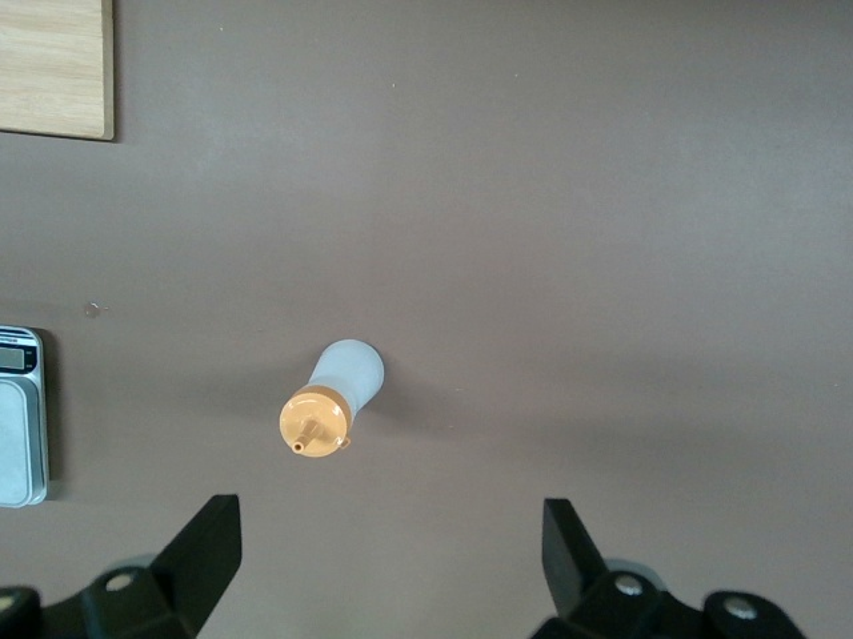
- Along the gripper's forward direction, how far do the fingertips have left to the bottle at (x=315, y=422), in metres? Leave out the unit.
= 0.225
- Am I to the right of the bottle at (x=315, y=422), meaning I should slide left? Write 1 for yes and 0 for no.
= 1
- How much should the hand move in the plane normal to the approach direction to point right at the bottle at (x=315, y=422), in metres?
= 0.074 to the left, 0.043 down
